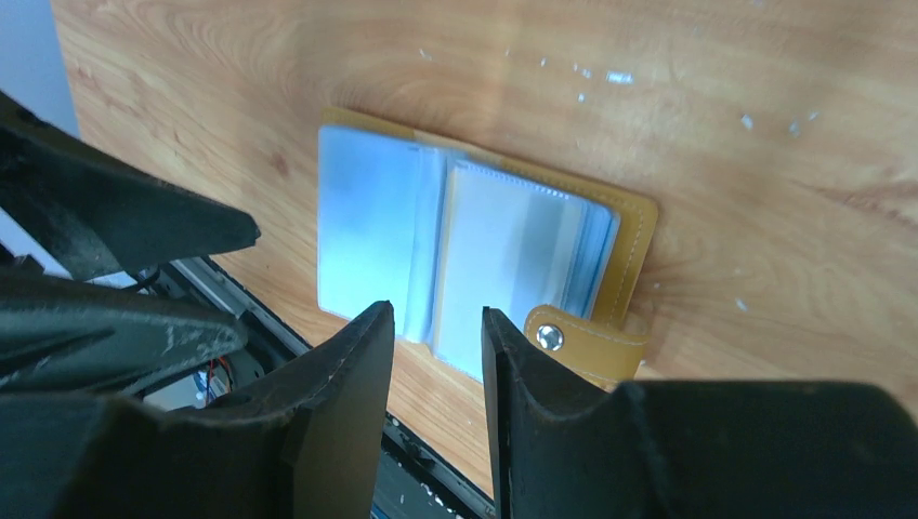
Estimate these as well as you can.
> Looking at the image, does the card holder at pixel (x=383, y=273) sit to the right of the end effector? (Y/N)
N
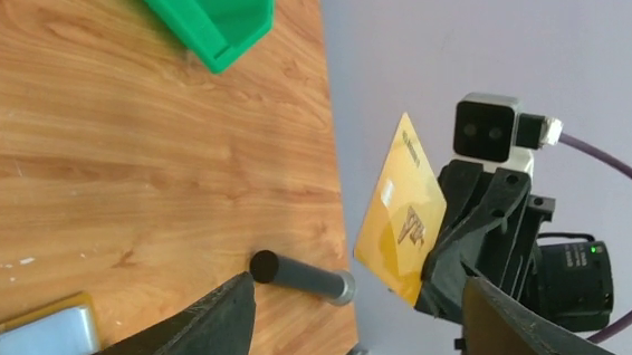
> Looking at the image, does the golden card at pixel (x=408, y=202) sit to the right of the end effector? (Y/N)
Y
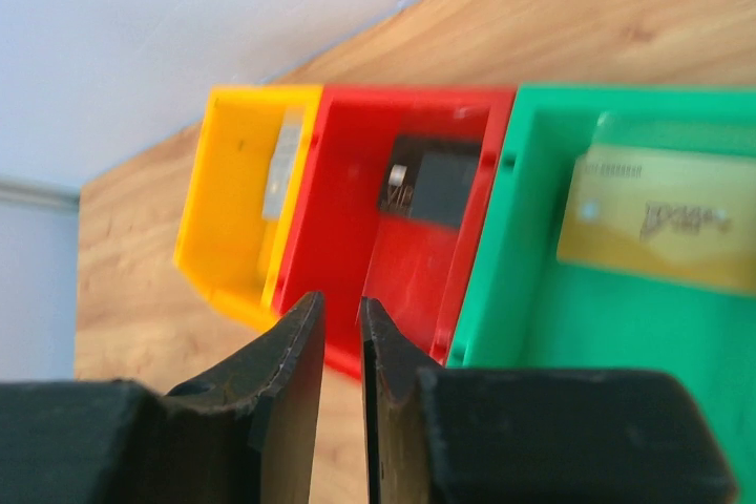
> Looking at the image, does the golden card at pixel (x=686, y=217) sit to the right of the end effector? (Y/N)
Y
